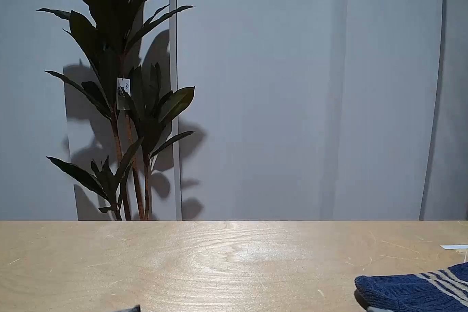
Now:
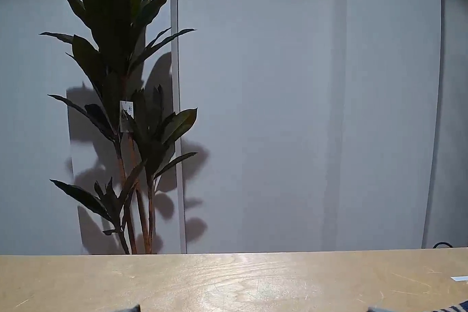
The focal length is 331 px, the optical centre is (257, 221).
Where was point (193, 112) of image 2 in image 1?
[191, 91]
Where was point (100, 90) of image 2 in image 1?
[97, 68]
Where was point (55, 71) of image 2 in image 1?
[52, 48]
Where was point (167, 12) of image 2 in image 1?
out of view
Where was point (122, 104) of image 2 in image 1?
[119, 81]
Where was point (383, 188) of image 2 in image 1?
[380, 171]
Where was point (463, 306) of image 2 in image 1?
[451, 269]
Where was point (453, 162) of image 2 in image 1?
[451, 147]
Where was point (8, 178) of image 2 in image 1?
[4, 156]
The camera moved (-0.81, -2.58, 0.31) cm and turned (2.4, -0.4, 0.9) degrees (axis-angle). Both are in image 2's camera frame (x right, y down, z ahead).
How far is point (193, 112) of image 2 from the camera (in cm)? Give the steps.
Same point in image 1: (191, 91)
Lens distortion: small
Without the rotation = (191, 91) rotated by (-2.4, 0.4, -0.9) degrees = (192, 108)
Shift in y = 108 − 112 = -4 px, too small to triangulate
Estimated depth ≈ 142.5 cm
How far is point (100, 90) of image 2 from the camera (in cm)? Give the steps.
Same point in image 1: (97, 68)
Lens distortion: too large to triangulate
Estimated depth ≈ 126.2 cm
